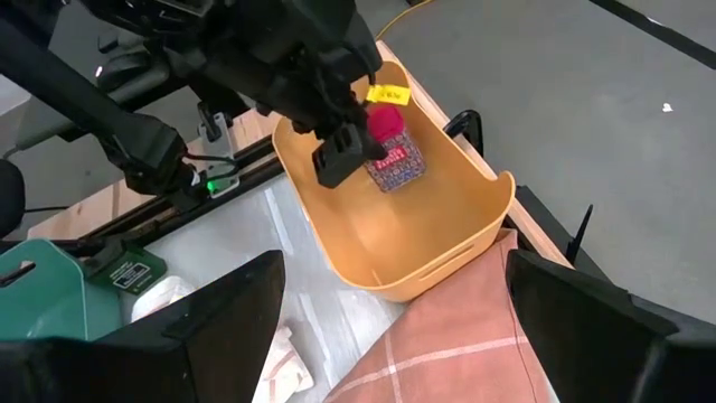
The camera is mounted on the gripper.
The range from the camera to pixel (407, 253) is 44.5 centimeters.
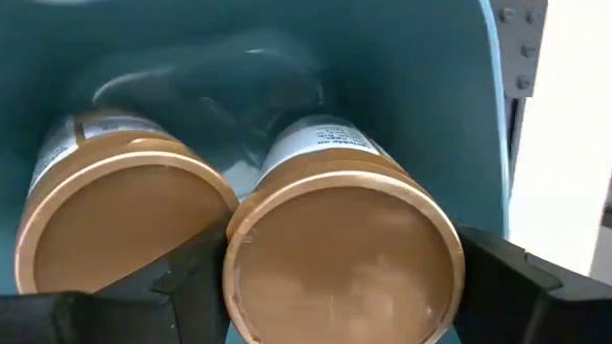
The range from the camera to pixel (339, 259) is 8.3 centimeters.
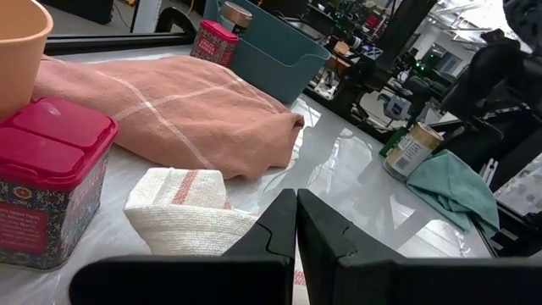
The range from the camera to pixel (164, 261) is 3.4 centimeters.
